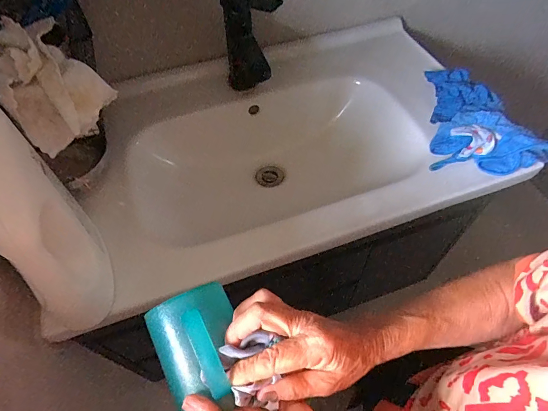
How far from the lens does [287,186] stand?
775 mm

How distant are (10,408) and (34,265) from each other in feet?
0.657

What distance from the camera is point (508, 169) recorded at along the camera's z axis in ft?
1.864

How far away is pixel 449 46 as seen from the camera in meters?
0.984

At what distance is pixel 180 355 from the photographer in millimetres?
283

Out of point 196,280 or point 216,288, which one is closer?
point 216,288

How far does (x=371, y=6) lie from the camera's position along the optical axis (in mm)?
864

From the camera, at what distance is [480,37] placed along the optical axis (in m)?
0.965

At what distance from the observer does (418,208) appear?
0.538 metres

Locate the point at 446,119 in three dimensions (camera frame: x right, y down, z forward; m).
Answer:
(0.305, -0.153, 0.631)

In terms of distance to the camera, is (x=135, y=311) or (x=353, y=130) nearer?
(x=135, y=311)

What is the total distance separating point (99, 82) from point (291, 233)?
32.0cm

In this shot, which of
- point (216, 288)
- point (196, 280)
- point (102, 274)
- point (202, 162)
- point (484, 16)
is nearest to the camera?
point (216, 288)

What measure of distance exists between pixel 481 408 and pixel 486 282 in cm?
12.6

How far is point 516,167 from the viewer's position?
56.6cm

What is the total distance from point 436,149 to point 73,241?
0.565 meters

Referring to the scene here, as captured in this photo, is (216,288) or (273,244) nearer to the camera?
(216,288)

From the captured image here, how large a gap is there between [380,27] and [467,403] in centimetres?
74.4

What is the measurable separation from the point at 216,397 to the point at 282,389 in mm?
51

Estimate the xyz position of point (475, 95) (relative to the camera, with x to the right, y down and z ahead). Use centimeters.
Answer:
(35.1, -19.2, 62.1)

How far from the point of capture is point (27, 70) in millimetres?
406

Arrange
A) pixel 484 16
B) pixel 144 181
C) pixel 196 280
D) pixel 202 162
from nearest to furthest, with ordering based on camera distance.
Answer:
pixel 196 280 → pixel 144 181 → pixel 202 162 → pixel 484 16

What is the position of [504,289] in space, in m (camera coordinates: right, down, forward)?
(0.219, 0.080, 0.329)
